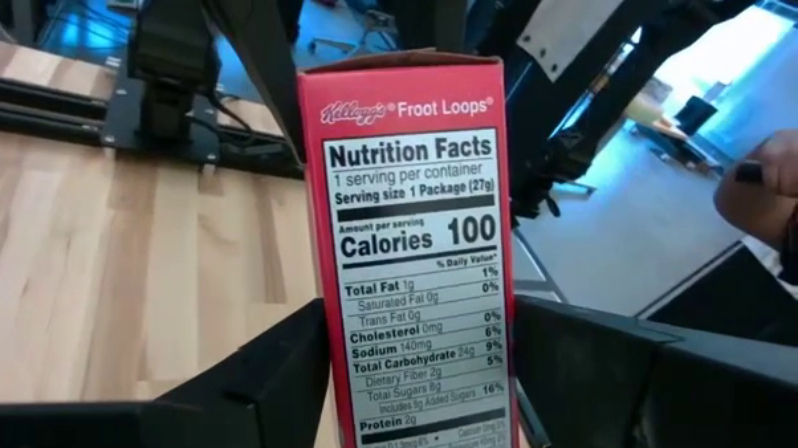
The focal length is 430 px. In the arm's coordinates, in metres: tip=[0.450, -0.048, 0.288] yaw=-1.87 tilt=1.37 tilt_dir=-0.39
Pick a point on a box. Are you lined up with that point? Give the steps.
Box: pixel (404, 126)
Where the gripper would land if lowered vertically: (417, 317)
Offset right in the picture ≈ -0.022 m
Offset up in the picture ≈ 0.008 m
Picture right, in the arm's axes = (cos(yaw), sin(yaw)) = (cos(-1.87), sin(-1.87)) = (-0.295, -0.956)
Picture up, in the arm's axes = (-sin(yaw), cos(yaw)) = (0.956, -0.295)
Move = offset right · picture right + offset up · picture up = -0.022 · (-0.295, -0.956) + 0.008 · (0.956, -0.295) = (0.014, 0.019) m
New position = tip + move = (0.450, -0.048) + (0.014, 0.019) = (0.464, -0.029) m
Length of the move = √(0.014² + 0.019²) = 0.024 m
Lined up (within 0.02 m)? 0.024 ≥ 0.02, so no
